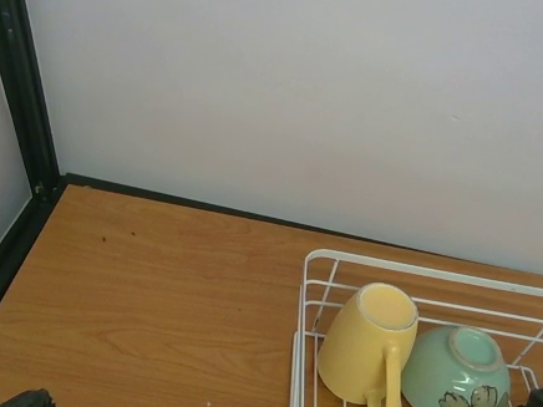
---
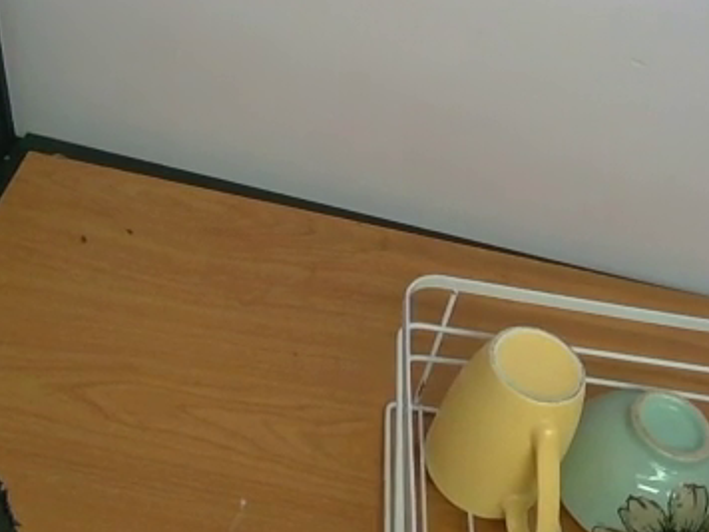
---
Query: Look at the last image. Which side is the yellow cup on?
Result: Right
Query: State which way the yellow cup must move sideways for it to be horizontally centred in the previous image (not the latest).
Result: Left
